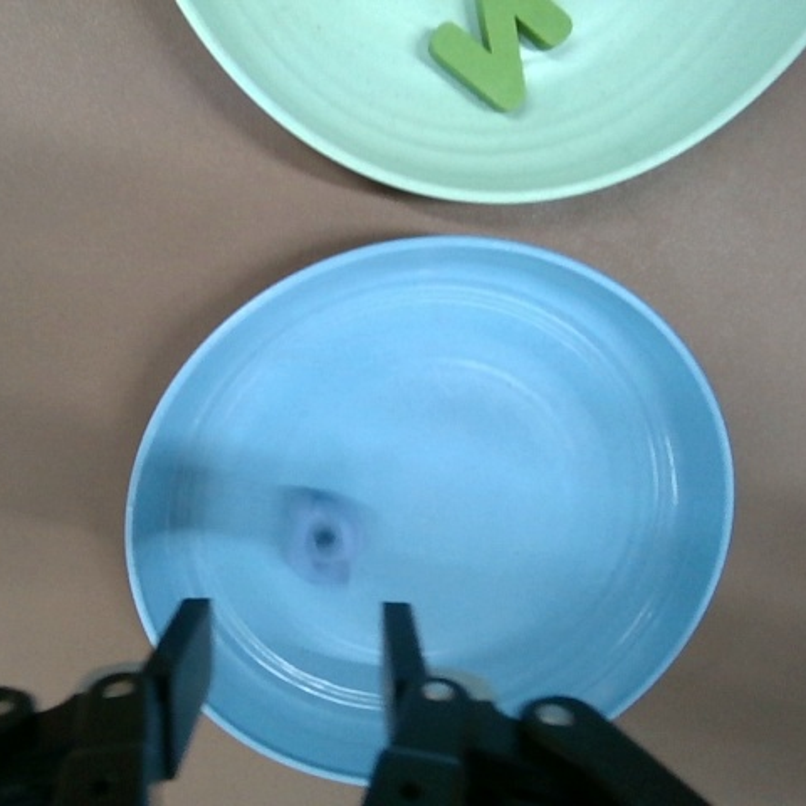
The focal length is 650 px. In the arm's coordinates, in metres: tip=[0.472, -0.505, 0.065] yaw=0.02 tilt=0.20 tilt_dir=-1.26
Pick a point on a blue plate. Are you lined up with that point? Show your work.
Blue plate: pixel (549, 502)
Spot straight below the gripper: (294, 539)
Gap right in the image ≈ 0.091 m
Gap up in the image ≈ 0.007 m
Image right, in the arm's axes = (cos(yaw), sin(yaw)) = (cos(0.02), sin(0.02)) = (1.000, 0.020)
Image up, in the arm's axes = (-sin(yaw), cos(yaw)) = (-0.020, 1.000)
Move = gap right × image right + gap up × image up = 0.091 × (1.000, 0.020) + 0.007 × (-0.020, 1.000) = (0.091, 0.009) m
Target = tip + move = (0.472, -0.505) + (0.091, 0.009) = (0.563, -0.496) m
Distance to move = √(0.091² + 0.009²) = 0.091 m
Lined up (within 0.02 m)? 0.091 ≥ 0.02, so no
